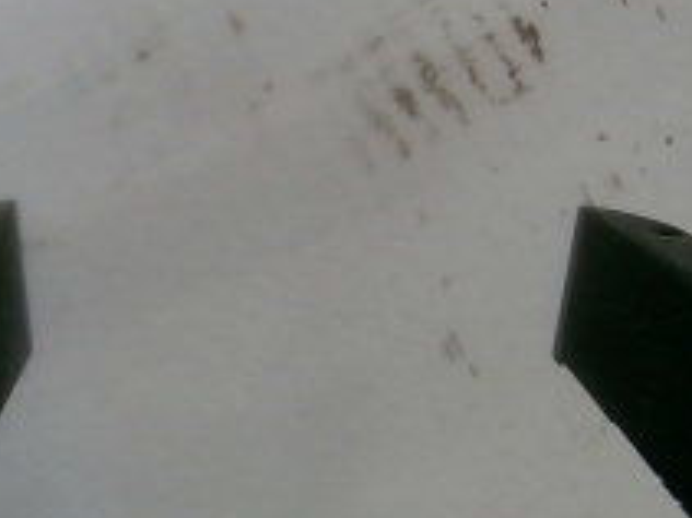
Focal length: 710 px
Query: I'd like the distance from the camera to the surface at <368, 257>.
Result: 23.4 cm
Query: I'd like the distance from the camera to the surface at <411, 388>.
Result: 23.7 cm
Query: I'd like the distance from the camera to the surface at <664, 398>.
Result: 9.1 cm
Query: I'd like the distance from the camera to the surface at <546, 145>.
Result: 24.2 cm
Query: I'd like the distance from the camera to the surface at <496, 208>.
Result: 24.0 cm
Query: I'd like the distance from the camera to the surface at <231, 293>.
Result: 22.7 cm
